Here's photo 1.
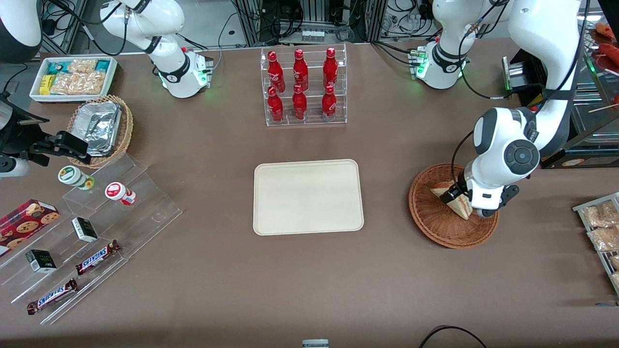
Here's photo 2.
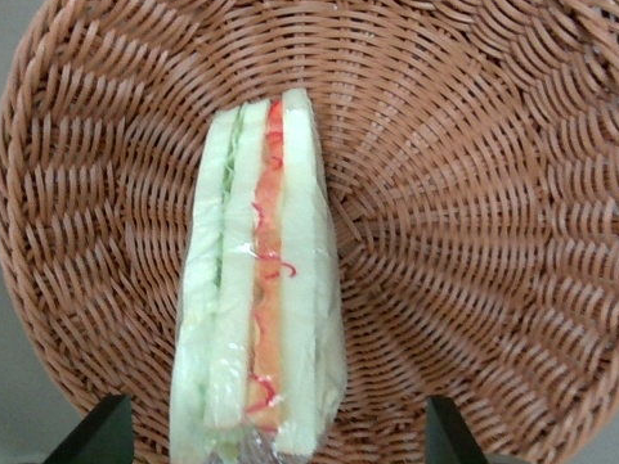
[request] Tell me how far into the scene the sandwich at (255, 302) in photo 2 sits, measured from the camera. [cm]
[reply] 17.1 centimeters
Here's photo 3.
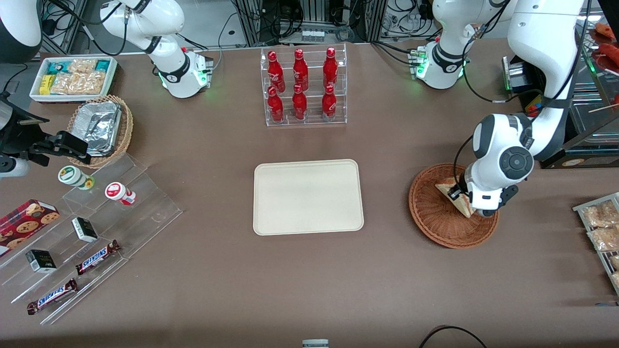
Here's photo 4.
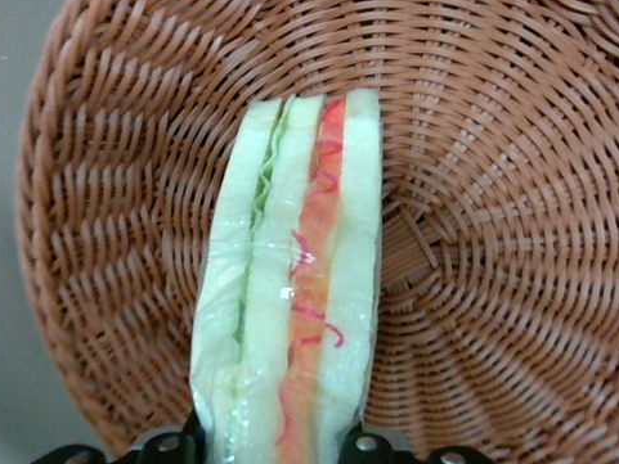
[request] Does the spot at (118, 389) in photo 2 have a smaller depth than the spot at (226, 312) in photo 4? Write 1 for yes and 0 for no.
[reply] 0
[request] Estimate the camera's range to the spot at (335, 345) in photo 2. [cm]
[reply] 18.4 centimeters
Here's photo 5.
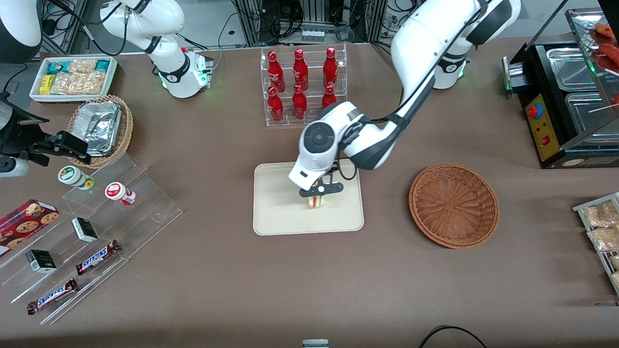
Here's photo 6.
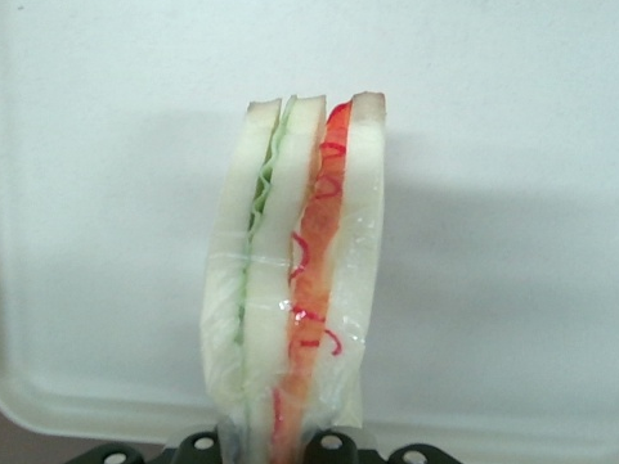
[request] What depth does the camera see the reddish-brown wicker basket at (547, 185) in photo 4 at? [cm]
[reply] 19.5 centimeters
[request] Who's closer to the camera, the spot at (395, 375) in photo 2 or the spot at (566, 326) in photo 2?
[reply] the spot at (566, 326) in photo 2
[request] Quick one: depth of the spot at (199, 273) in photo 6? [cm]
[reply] 26.0 centimeters
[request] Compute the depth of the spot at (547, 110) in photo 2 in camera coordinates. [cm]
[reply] 21.9 centimeters
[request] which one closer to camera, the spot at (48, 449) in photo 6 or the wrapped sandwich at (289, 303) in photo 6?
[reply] the wrapped sandwich at (289, 303) in photo 6
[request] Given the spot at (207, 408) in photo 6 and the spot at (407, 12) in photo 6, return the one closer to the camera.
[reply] the spot at (407, 12) in photo 6
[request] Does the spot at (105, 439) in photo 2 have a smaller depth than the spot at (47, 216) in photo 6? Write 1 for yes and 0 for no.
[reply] 1
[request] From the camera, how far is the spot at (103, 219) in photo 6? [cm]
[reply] 25.3 centimeters
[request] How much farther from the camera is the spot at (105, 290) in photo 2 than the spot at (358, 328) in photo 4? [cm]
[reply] 13.5 centimeters
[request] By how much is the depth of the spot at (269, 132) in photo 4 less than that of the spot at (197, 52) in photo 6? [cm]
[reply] 7.0 centimeters
